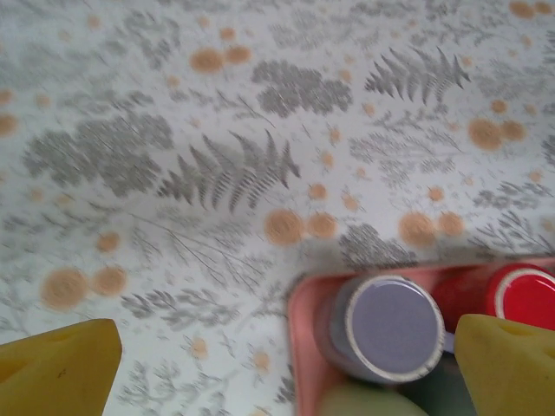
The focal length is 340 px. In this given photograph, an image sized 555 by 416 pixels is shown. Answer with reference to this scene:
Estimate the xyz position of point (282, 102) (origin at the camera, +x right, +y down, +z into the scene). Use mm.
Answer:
(2, -130, 414)

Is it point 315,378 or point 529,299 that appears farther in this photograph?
point 315,378

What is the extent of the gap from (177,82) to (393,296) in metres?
0.34

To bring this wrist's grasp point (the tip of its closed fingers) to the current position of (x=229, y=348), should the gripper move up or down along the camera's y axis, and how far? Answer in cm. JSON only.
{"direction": "down", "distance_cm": 9.4}

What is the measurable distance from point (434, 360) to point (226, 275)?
7.55 inches

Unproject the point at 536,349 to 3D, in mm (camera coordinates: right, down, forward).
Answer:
(52, 29, 69)

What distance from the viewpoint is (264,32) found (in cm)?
45.4

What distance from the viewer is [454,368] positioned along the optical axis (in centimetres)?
25.6

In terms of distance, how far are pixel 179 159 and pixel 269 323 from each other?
7.82 inches

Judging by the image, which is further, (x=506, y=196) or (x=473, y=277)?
(x=506, y=196)

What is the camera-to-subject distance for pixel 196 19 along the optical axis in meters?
0.45

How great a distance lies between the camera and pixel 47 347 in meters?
0.07

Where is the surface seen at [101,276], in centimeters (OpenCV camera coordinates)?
(-17.0, 6.4, 31.9)

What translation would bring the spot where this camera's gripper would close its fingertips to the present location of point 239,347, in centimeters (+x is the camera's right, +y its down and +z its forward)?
(-3.9, 9.3, 21.5)

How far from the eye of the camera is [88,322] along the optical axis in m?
0.09

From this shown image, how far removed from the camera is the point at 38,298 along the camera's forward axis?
1.004 ft

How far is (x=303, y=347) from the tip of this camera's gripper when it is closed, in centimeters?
23.7

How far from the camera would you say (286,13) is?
47.2 centimetres

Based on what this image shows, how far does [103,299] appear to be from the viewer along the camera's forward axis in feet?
1.02

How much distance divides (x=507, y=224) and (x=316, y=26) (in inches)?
13.98

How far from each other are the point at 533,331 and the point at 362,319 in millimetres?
173

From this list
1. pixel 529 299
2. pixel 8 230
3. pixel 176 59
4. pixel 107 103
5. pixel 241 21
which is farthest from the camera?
pixel 241 21

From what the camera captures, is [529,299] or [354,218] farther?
[354,218]

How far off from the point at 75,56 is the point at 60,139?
0.12m

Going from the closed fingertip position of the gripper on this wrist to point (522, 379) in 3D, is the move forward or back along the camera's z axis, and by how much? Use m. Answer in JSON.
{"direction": "back", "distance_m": 0.025}

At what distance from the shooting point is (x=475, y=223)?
0.38 m

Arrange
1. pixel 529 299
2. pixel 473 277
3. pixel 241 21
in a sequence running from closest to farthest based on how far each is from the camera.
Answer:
1. pixel 529 299
2. pixel 473 277
3. pixel 241 21
